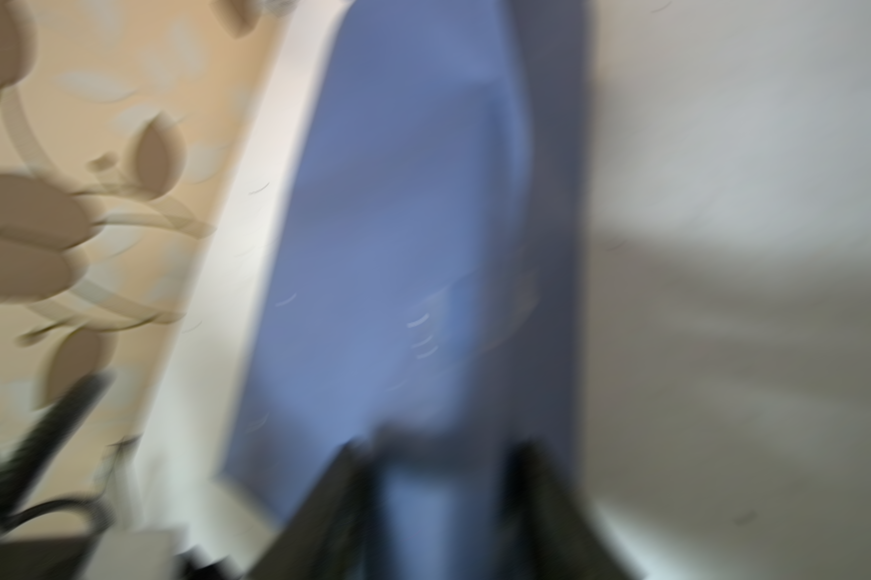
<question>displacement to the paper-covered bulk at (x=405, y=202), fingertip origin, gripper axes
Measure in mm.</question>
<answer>10mm left, 53mm up and 47mm forward from the fingertips.</answer>
